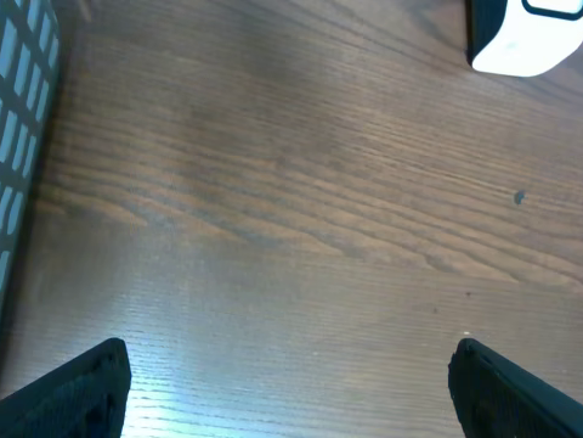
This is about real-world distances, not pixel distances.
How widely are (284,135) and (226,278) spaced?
0.423 ft

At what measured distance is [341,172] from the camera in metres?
0.348

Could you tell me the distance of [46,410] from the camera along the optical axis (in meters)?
0.066

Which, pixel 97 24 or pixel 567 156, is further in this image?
pixel 567 156

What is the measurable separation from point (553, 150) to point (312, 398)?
13.59 inches

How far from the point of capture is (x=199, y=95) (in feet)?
1.062

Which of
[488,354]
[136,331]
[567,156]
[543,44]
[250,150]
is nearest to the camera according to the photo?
[488,354]

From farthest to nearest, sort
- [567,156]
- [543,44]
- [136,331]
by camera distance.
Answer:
[567,156] → [543,44] → [136,331]

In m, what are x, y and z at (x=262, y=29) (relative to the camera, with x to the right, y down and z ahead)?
(-0.025, -0.165, 0.343)

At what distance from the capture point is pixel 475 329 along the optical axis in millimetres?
365

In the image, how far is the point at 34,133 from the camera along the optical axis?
0.790 ft

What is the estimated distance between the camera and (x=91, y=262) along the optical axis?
29.2cm

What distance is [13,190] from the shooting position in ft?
0.741

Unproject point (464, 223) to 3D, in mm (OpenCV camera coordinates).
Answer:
(163, 4, 373)

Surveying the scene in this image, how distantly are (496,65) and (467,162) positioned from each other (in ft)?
0.327

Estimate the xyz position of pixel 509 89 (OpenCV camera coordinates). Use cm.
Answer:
(22.2, -13.2, 40.2)

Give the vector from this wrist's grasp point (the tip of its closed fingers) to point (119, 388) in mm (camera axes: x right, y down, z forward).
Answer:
(-41, 8, 1)

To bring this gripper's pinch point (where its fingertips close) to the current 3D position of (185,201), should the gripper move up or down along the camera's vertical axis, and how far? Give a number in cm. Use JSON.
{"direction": "up", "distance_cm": 4.8}

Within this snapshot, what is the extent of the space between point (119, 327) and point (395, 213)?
246 millimetres

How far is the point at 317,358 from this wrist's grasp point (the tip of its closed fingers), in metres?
0.246

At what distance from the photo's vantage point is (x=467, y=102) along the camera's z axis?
38.7cm

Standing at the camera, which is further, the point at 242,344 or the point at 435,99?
the point at 435,99

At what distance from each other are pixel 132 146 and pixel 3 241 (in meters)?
0.116

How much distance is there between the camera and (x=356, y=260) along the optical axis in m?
0.343

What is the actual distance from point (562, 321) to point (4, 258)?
0.473 meters

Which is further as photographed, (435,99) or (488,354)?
(435,99)

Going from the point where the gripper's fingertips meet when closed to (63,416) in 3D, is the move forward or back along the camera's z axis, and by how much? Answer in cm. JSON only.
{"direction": "back", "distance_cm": 2.4}
